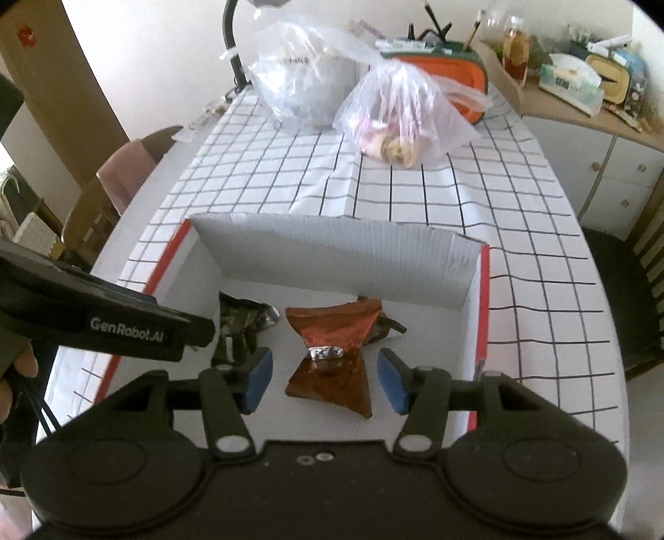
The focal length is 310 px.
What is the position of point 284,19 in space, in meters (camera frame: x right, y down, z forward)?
(-0.078, -0.469, 0.399)

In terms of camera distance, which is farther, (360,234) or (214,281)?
(214,281)

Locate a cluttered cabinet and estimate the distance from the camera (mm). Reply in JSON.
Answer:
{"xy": [570, 153], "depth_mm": 498}

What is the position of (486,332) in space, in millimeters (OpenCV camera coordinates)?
(99, 31, 175)

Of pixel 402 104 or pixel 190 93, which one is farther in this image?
pixel 190 93

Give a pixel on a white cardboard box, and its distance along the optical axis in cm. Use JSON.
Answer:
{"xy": [332, 249], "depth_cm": 26.8}

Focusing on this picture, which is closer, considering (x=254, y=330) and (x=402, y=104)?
(x=254, y=330)

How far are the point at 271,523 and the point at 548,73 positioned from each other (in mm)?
855

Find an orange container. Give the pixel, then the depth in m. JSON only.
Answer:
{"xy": [440, 70], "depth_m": 0.368}

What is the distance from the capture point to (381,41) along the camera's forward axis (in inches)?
16.30

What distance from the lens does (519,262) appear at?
12.12 inches

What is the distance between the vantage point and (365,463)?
5.1 cm

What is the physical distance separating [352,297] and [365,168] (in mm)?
224

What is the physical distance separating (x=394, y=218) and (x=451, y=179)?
0.370 feet

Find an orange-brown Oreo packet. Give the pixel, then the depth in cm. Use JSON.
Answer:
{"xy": [332, 353], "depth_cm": 23.0}

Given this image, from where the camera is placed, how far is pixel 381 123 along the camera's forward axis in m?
0.395

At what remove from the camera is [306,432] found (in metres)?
0.253

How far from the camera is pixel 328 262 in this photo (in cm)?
28.4

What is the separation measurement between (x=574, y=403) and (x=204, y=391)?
0.318 m

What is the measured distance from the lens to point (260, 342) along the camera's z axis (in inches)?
12.16

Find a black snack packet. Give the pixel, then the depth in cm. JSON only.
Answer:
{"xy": [239, 328], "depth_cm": 28.3}

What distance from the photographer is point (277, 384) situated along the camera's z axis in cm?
28.3
